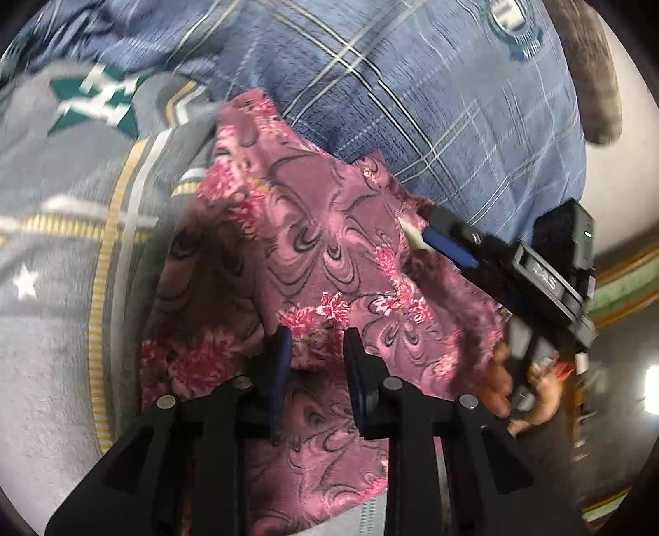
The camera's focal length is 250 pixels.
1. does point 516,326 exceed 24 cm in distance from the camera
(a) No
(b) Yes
(a) No
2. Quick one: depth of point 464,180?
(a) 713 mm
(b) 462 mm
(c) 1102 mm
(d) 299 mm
(d) 299 mm
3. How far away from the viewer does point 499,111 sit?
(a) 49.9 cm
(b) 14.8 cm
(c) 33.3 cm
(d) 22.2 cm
(d) 22.2 cm
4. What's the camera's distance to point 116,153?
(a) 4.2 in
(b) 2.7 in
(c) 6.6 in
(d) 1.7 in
(a) 4.2 in
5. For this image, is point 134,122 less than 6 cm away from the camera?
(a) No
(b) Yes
(a) No
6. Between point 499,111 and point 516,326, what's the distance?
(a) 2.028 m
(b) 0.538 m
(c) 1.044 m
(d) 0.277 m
(d) 0.277 m
